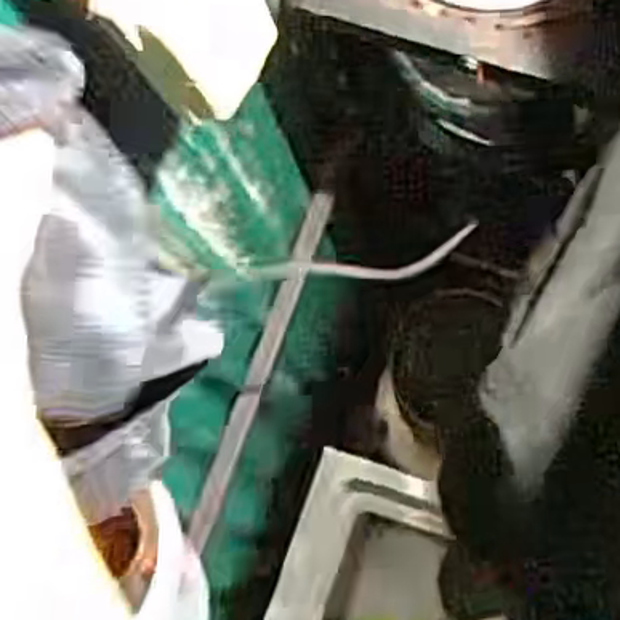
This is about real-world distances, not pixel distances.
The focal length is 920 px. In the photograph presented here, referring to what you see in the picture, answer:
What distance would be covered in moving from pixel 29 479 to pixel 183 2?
1.029 ft

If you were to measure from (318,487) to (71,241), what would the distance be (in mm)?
1084

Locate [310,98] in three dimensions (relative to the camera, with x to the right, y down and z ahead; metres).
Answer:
(-0.002, -0.226, 0.979)

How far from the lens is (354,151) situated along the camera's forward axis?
105.6 centimetres

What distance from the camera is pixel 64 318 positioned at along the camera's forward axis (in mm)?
376

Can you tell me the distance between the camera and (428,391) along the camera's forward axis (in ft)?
4.69

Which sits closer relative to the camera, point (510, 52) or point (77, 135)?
point (77, 135)

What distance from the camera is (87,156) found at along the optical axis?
1.354 ft

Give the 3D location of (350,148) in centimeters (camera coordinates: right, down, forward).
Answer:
(4.5, -18.5, 105.1)

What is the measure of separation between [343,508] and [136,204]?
106.4 cm

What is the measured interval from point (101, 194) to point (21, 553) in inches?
6.40

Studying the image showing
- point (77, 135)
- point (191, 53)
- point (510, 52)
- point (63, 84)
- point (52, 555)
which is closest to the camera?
point (52, 555)

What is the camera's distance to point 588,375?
487mm

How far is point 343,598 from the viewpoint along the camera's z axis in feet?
4.89

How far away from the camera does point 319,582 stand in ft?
4.81

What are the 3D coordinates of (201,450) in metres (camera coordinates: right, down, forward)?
(-0.118, 0.153, 1.142)

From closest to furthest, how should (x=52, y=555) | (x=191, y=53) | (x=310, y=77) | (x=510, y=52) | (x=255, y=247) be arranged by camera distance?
(x=52, y=555) → (x=191, y=53) → (x=510, y=52) → (x=310, y=77) → (x=255, y=247)

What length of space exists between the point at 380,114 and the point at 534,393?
1.872ft

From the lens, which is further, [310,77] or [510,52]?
[310,77]

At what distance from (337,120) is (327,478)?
1.998 feet

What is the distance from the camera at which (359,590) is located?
1.49 meters

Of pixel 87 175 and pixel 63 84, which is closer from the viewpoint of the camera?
pixel 63 84

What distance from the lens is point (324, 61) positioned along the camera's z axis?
0.94m
